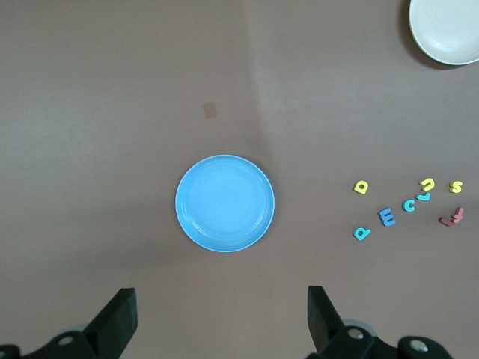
[request] How far away along the pointing direction is the blue plate near (225, 196) from the gripper fingertips? Give it in inches. A rough figure will do.
[reply] 17 inches
[request] hand lined up w/ the blue plate near (225, 196) to within 1.5 inches?
[reply] yep
